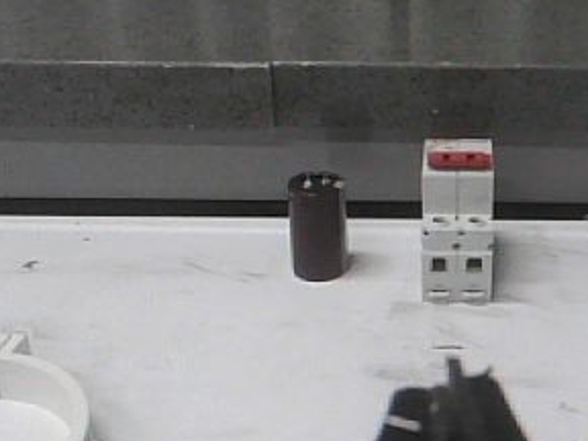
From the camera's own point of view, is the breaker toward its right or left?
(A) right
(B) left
A
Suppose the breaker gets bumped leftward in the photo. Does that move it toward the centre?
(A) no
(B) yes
B
